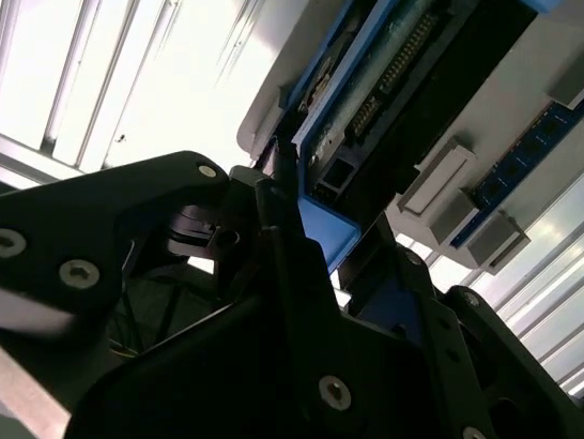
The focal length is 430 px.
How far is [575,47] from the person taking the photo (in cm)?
23.8

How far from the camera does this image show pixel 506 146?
27.0 cm

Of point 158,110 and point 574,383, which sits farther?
point 574,383

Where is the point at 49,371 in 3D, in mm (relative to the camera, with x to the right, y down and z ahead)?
(-35, 22, 61)

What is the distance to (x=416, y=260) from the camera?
0.122m

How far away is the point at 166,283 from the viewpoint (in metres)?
1.334

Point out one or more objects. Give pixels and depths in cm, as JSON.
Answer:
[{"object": "disk", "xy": [410, 73], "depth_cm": 11.0}]

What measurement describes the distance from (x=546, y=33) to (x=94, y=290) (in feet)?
0.883

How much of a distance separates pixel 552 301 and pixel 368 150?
1.029ft

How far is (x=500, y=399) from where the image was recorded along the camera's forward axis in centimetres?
9.5

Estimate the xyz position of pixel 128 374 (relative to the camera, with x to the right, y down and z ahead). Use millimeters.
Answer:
(-23, 22, 61)

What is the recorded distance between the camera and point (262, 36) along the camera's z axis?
0.798 feet

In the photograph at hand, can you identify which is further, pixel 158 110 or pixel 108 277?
pixel 158 110

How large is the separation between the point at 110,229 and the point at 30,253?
1.4 centimetres

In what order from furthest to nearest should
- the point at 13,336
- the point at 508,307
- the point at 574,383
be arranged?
the point at 574,383 → the point at 508,307 → the point at 13,336

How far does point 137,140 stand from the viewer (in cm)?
27.8

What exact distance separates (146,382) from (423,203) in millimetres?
249

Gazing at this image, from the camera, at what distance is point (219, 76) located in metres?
0.256
